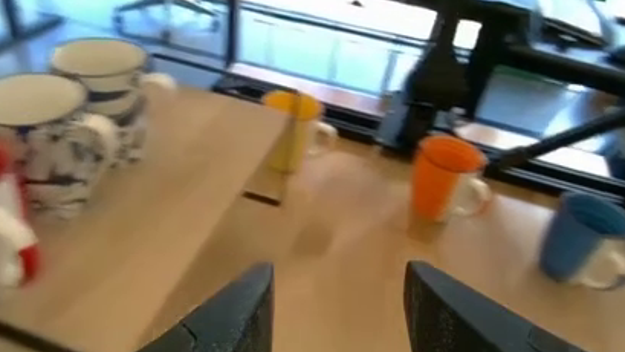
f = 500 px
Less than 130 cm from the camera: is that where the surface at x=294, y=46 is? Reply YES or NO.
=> NO
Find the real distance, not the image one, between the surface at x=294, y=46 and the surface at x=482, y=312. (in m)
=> around 2.930 m
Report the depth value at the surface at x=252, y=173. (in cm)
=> around 52.1 cm
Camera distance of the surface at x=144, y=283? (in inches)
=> around 14.9 in
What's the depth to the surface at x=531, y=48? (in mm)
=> around 1171 mm
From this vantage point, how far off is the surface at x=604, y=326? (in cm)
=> around 61.1 cm
